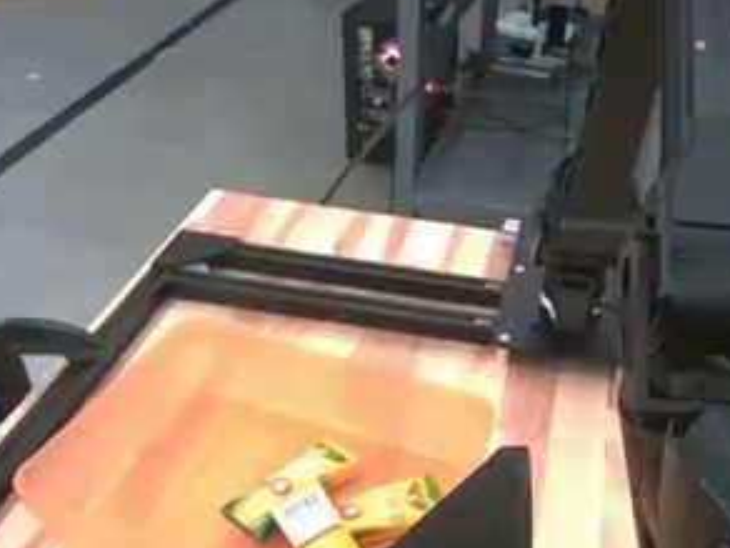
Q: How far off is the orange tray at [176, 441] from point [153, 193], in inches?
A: About 85 in, straight-line.
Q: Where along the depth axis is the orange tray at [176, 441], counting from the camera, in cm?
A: Its depth is about 63 cm.
